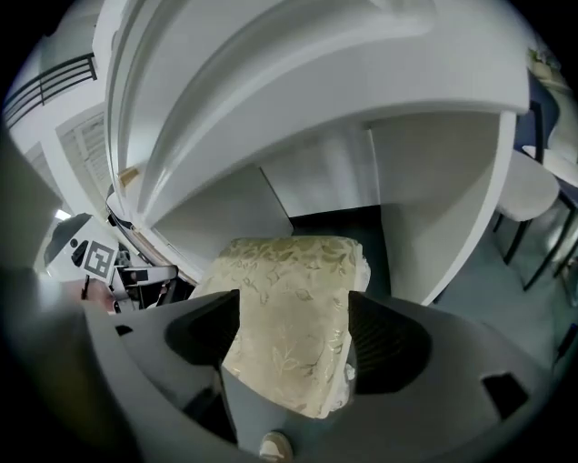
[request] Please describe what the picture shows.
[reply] A wide-angle view shows a gripper around a pale, floral-patterned fabric item in front of white furniture with open compartments, with chairs at the right and a person's shoe below.
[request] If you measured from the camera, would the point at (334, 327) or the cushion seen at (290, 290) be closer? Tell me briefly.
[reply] The point at (334, 327).
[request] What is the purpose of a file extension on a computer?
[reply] A file extension indicates the type of a file and helps the system choose a program to open it.
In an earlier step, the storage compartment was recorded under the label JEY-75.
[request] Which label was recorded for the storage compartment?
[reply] JEY-75
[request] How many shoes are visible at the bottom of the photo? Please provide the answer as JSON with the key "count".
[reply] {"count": 1}
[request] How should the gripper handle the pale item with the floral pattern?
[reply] Grip it gently but securely, without snagging the fabric.
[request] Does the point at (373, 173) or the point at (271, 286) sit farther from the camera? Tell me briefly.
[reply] The point at (373, 173) is the farther one.
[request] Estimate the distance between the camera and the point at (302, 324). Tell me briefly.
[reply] That's 0.147 m.
